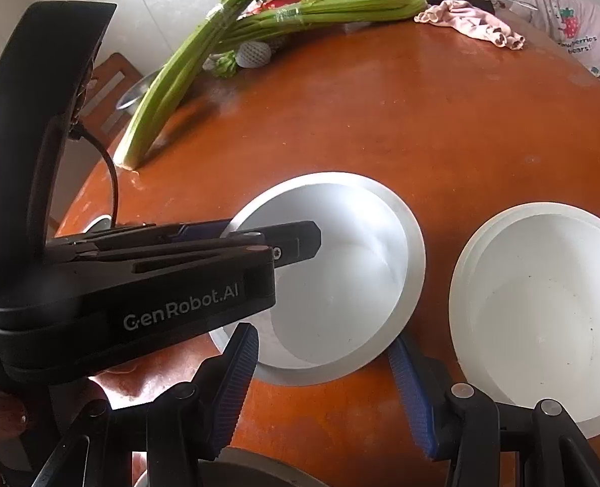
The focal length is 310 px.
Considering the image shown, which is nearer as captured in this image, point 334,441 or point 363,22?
point 334,441

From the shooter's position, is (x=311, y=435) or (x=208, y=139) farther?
(x=208, y=139)

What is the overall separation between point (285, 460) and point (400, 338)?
104 millimetres

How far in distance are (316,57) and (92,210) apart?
1.346 ft

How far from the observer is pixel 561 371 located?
0.108 meters

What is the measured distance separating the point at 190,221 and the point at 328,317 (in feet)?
0.602

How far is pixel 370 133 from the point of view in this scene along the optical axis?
268 millimetres

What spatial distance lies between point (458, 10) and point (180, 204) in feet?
1.608

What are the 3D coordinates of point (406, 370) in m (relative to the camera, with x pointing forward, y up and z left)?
(0.090, -0.041, -0.034)

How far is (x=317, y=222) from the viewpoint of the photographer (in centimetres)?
16.9

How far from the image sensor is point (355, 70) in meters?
0.356

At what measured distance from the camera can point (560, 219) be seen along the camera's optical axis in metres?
0.111

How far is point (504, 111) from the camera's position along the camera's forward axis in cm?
23.4

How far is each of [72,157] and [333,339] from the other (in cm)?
138.5

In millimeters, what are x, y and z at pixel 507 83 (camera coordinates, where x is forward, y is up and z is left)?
(257, 183, -228)

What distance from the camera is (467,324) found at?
0.103 meters

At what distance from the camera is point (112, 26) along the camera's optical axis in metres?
0.867

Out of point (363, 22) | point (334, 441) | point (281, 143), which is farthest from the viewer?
point (363, 22)

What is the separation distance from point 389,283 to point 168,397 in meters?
0.114

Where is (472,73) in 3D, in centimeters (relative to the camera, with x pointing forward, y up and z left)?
(28.5, 20.4, -19.8)

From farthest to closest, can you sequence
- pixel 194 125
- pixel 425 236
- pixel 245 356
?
pixel 194 125
pixel 425 236
pixel 245 356

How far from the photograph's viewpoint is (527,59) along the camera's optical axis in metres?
0.277
